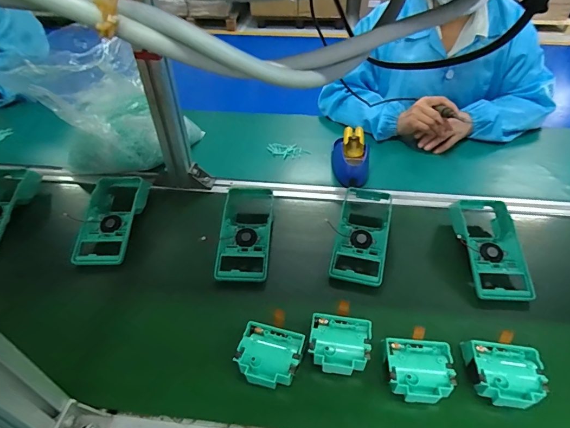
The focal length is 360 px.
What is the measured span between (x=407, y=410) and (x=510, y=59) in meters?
0.822

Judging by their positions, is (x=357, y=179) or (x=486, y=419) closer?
(x=486, y=419)

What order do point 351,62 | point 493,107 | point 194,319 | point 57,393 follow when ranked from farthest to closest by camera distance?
1. point 493,107
2. point 194,319
3. point 57,393
4. point 351,62

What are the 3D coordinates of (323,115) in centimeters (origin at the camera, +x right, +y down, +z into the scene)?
(10.0, -25.6, 93.9)

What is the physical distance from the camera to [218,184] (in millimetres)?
736

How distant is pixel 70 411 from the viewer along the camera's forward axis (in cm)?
38.7

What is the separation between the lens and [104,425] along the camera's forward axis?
40.6cm

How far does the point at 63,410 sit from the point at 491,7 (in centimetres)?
107.3

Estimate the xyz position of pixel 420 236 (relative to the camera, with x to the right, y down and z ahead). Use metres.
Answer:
(0.235, 0.038, 0.627)

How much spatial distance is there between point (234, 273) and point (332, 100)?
0.551m

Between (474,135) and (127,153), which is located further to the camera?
(474,135)

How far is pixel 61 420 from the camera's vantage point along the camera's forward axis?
14.94 inches

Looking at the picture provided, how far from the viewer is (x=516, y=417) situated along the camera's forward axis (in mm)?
423

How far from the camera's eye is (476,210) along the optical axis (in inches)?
25.68

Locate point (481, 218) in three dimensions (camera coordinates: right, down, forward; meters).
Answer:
(0.354, 0.009, 0.647)

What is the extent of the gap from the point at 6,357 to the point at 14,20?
33.20 inches

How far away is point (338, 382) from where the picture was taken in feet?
1.484

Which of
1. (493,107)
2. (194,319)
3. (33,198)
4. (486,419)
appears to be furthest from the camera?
(493,107)

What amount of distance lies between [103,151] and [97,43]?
0.623ft

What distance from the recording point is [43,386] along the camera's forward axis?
0.366 metres

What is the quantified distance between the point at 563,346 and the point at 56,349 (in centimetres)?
74.8

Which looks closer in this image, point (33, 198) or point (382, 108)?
point (33, 198)

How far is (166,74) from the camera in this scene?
578mm
